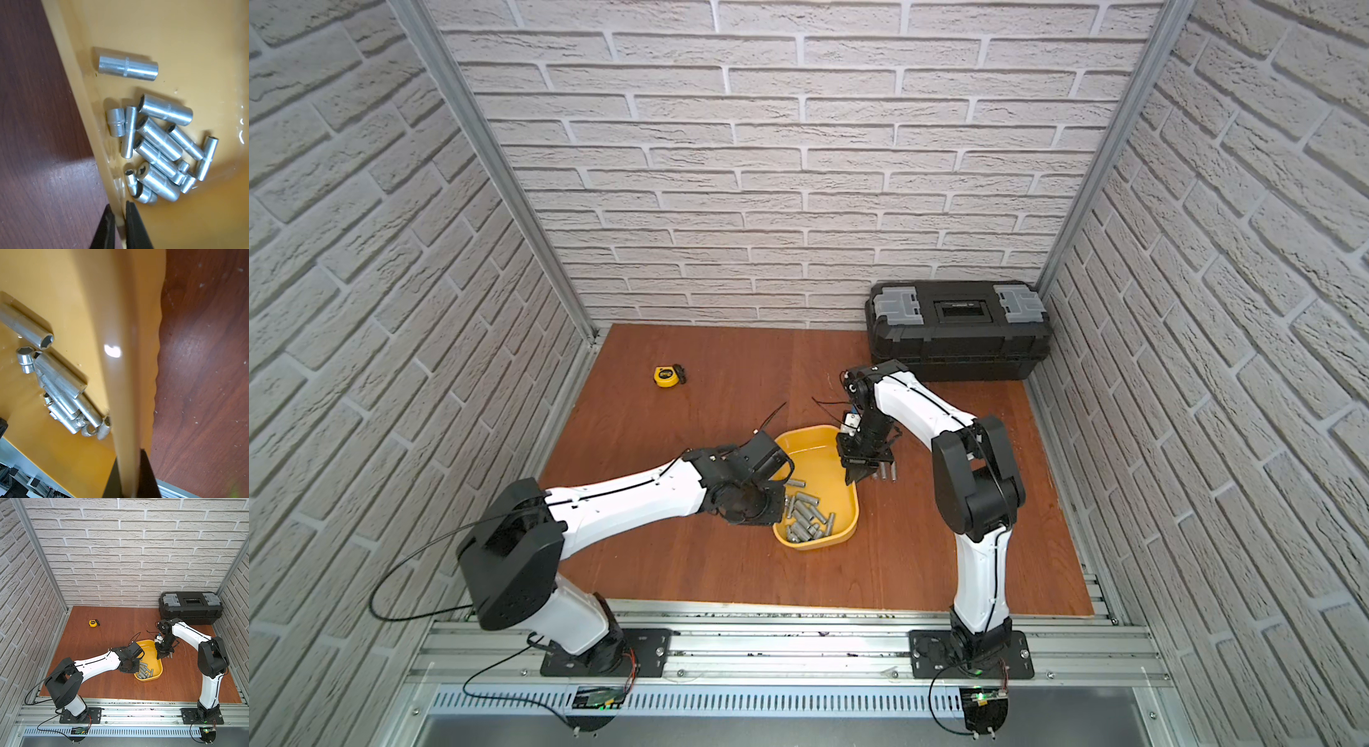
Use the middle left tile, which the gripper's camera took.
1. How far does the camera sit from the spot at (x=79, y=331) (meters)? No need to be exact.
Roughly 0.13 meters from the viewpoint.
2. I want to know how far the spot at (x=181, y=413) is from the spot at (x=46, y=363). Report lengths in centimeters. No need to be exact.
Approximately 14 centimeters.
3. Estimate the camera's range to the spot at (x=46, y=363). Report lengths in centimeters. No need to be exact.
I'd estimate 17 centimeters.
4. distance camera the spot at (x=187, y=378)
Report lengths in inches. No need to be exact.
The spot at (x=187, y=378) sits about 5 inches away.
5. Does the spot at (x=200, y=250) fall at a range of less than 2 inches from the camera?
No
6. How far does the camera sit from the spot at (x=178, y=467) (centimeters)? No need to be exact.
23 centimeters from the camera.
